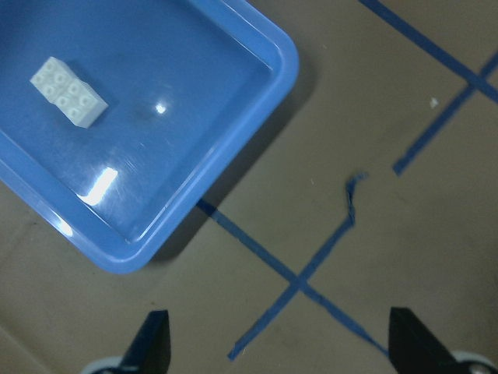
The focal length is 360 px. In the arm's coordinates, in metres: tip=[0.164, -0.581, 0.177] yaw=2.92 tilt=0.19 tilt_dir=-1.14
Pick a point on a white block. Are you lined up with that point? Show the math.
White block: pixel (56, 82)
Where the gripper would land: (286, 255)
Gap right in the image: about -0.210 m
Gap up in the image: about 0.168 m
Image right, in the arm's axes = (cos(yaw), sin(yaw)) = (cos(2.92), sin(2.92)) = (-0.976, 0.220)
Image up, in the arm's axes = (-sin(yaw), cos(yaw)) = (-0.220, -0.976)
Move = gap right * image right + gap up * image up = -0.210 * (-0.976, 0.220) + 0.168 * (-0.220, -0.976) = (0.168, -0.210) m
Goal = tip + move = (0.164, -0.581) + (0.168, -0.210) = (0.332, -0.791) m
Distance to move = sqrt(0.168^2 + (-0.210)^2) = 0.269 m
Lined up (within 0.02 m)? 0.269 >= 0.02, so no
